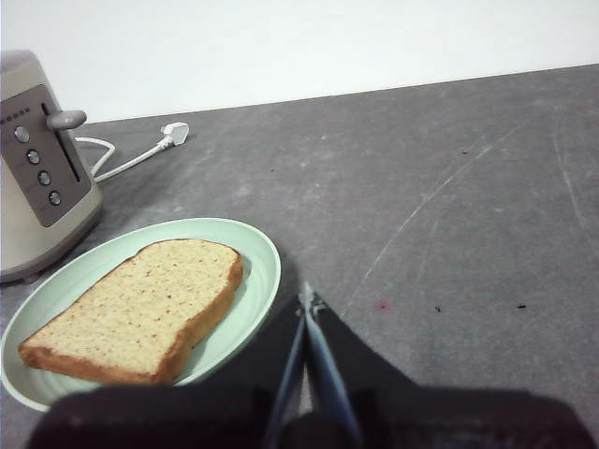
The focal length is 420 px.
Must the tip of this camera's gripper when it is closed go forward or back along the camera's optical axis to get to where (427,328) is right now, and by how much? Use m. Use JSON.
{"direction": "forward", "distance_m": 0.142}

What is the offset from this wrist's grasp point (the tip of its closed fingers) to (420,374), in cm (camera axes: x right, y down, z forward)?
(6.7, 6.3, 11.5)

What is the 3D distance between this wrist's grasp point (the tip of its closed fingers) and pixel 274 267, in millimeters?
181

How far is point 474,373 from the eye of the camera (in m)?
0.243

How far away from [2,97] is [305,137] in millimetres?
362

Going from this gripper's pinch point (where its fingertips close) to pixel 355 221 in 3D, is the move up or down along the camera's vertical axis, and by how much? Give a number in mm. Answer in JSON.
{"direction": "up", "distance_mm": 28}

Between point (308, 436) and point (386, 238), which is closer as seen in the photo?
point (308, 436)

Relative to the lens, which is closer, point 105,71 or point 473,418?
point 473,418

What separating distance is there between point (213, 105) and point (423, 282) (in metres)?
0.597

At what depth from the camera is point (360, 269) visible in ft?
1.103

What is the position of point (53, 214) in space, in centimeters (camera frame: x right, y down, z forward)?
(-23.5, -0.8, 39.3)

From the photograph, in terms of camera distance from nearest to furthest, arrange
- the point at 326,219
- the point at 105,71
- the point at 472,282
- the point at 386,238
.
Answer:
the point at 472,282
the point at 386,238
the point at 326,219
the point at 105,71

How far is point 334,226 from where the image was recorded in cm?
39.5

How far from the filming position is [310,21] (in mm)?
684

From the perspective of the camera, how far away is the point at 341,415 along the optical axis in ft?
0.265

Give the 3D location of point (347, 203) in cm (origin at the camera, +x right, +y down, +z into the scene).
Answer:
(4.1, -2.0, 42.8)

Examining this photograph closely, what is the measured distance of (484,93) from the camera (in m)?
0.636

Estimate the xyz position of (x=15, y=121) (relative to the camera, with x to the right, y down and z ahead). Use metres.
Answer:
(-0.244, -0.086, 0.354)

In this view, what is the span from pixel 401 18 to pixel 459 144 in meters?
0.284

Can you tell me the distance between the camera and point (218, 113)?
77.0cm

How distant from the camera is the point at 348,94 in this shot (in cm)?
74.1

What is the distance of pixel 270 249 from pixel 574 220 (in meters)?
0.247

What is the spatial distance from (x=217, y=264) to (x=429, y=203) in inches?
8.11

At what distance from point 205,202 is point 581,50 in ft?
2.036

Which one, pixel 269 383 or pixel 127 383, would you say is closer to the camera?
pixel 269 383

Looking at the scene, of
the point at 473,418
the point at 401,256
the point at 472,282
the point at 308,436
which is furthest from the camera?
the point at 401,256

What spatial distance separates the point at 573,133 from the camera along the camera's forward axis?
478 mm
